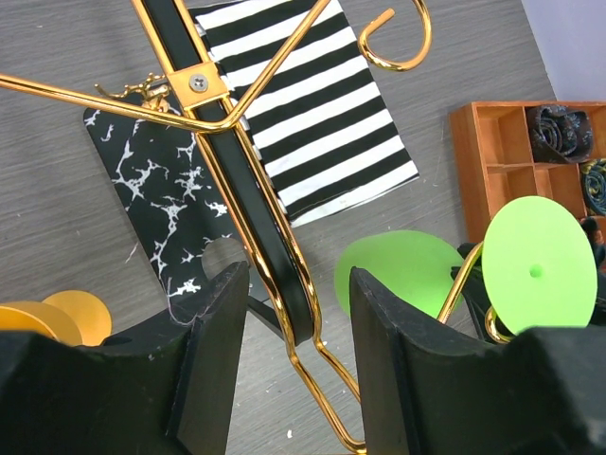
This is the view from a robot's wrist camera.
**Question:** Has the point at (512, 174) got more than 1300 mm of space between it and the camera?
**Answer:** No.

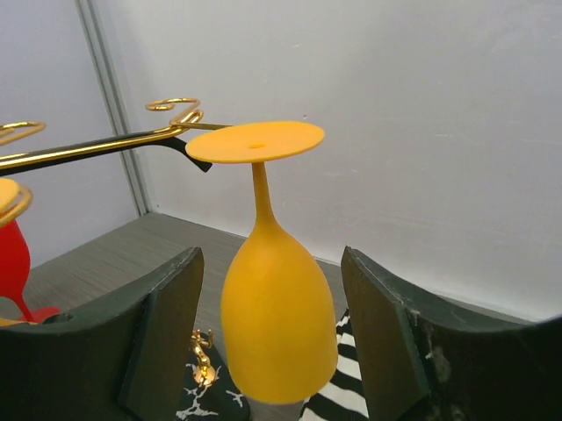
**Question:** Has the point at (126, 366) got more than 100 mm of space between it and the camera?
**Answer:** No.

